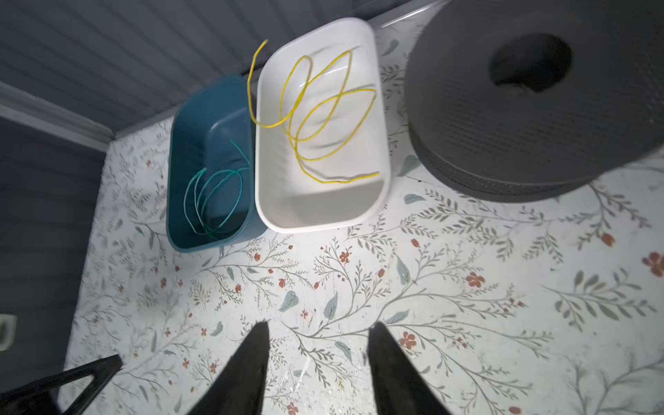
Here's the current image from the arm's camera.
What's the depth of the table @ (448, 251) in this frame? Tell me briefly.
I'd estimate 24.8 cm.

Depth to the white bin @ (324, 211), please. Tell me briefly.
31.7 cm from the camera.

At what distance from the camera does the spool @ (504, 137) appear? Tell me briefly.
The camera is 19.2 cm from the spool @ (504, 137).

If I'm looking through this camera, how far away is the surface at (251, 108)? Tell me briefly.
32.8 cm.

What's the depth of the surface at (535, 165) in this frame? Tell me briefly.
18.0 cm.

